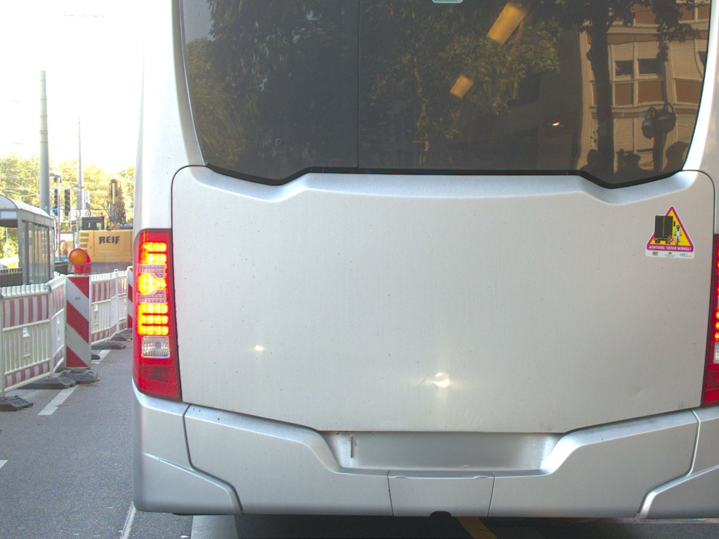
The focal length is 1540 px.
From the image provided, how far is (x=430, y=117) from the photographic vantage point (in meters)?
6.11

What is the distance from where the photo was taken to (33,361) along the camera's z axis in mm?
15101

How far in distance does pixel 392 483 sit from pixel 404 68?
163 centimetres

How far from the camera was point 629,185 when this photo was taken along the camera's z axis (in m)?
6.08

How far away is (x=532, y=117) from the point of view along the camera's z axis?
6067mm

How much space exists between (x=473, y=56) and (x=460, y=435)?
1.49 m

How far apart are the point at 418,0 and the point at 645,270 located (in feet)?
4.53

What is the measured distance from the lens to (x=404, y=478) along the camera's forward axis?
20.1 ft

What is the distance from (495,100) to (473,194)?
0.38 metres

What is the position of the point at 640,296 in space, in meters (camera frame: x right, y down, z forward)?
(1.11, 0.11, 6.10)

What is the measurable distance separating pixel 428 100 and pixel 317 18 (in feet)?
1.78

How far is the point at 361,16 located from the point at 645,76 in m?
1.14

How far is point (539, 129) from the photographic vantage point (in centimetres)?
607

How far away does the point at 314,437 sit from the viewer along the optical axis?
6.06m

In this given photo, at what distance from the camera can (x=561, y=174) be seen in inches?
240

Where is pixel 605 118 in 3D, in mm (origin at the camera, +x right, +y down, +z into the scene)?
(974, -594, 6098)

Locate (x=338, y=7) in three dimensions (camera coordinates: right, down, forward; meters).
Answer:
(-0.08, -1.03, 6.09)

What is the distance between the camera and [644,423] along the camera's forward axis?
6072mm
